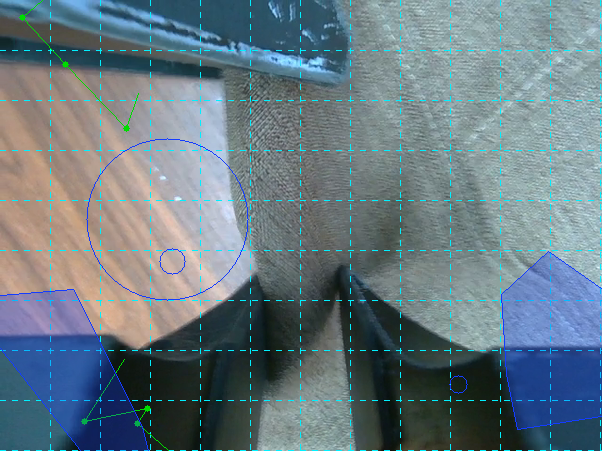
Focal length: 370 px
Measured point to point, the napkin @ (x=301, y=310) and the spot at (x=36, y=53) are 11 centimetres apart.
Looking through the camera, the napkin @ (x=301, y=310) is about 15 centimetres away.
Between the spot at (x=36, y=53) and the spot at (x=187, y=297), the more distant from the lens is the spot at (x=187, y=297).
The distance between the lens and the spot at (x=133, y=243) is 16 centimetres.
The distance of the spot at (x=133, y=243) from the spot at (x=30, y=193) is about 5 centimetres.
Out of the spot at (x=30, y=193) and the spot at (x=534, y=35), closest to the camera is the spot at (x=534, y=35).
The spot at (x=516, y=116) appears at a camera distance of 12 centimetres.
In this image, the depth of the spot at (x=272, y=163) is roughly 13 centimetres.
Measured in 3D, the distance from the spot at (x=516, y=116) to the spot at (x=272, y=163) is 8 centimetres.
